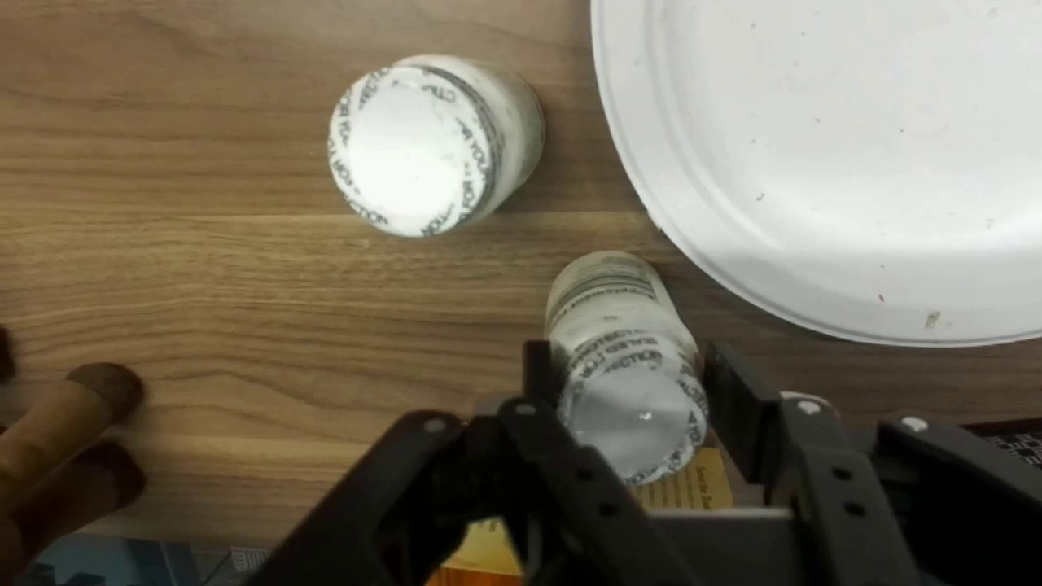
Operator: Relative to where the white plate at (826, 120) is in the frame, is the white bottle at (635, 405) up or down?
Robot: Down.
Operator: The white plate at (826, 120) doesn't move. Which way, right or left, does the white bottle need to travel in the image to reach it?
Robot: Right.
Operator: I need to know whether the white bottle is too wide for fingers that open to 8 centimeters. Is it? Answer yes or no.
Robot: No.
